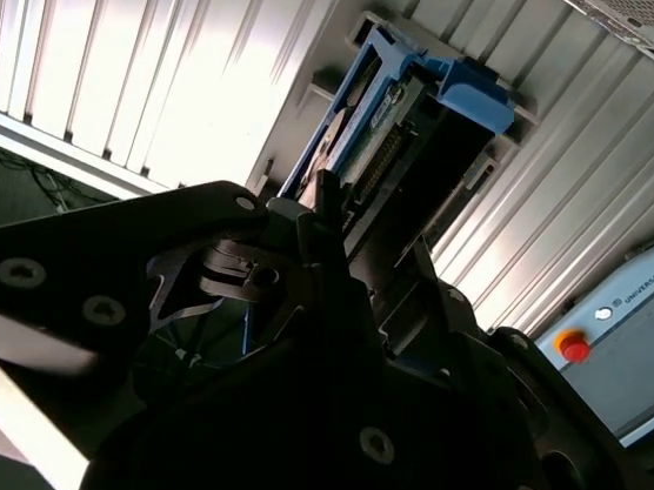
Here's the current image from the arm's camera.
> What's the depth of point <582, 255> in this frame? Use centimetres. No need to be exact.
52 centimetres
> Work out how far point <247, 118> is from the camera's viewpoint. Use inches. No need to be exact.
18 inches
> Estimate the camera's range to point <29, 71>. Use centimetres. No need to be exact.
43 centimetres
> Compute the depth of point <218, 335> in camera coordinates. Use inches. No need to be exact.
55 inches
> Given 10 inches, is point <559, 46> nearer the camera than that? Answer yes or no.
no
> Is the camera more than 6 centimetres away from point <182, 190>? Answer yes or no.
yes
